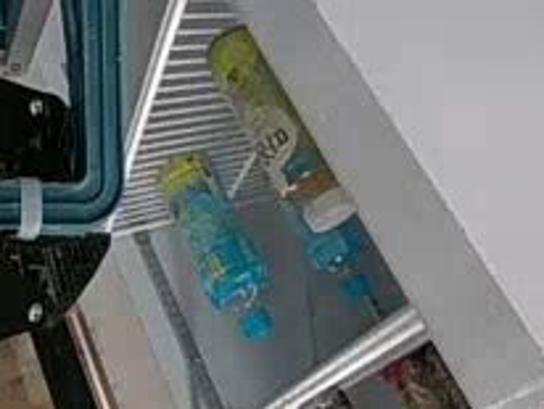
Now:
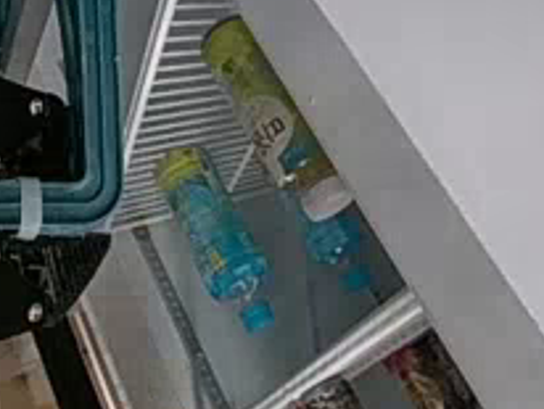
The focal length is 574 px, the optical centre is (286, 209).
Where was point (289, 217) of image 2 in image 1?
[290, 227]
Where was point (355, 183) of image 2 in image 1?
[355, 194]
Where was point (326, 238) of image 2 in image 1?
[326, 248]
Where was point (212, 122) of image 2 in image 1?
[215, 130]
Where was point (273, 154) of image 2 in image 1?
[276, 164]
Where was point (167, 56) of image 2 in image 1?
[173, 64]
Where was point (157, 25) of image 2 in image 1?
[163, 31]
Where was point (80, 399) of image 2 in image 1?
[78, 403]
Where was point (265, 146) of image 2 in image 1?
[268, 156]
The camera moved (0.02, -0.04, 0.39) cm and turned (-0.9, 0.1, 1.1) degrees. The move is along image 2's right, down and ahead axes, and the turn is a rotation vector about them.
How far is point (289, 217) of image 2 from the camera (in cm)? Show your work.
In image 1: (290, 227)
Lens distortion: small
Without the rotation = (290, 227) rotated by (0.9, -0.1, -1.1) degrees = (289, 218)
Disparity in y = 218 − 217 = 1 px, too small to triangulate
Estimated depth ≈ 86.5 cm
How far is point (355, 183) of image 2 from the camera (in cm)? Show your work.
In image 1: (355, 194)
Lens distortion: small
Without the rotation = (355, 194) rotated by (0.9, -0.1, -1.1) degrees = (354, 184)
Disparity in x = 354 − 355 = -1 px, too small to triangulate
Estimated depth ≈ 24.5 cm
